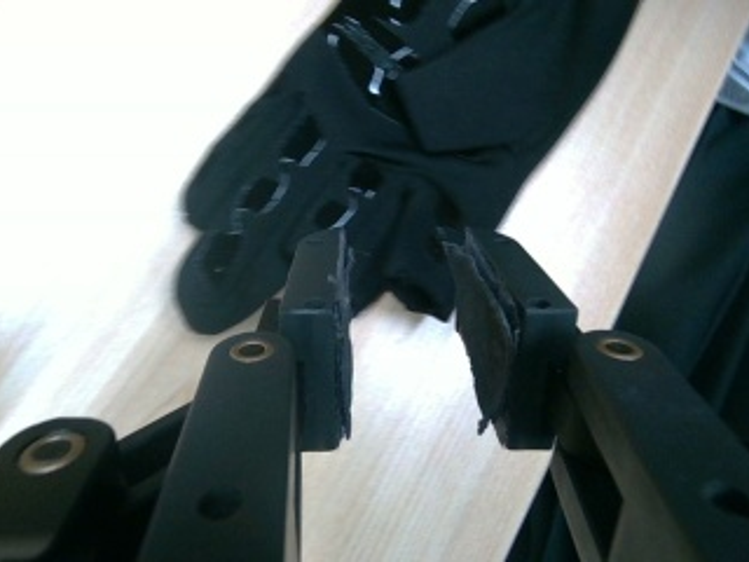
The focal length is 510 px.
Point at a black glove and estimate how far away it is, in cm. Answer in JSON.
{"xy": [415, 108], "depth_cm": 18.3}
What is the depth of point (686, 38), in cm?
23.3
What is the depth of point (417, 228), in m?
0.174
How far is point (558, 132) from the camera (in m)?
0.196
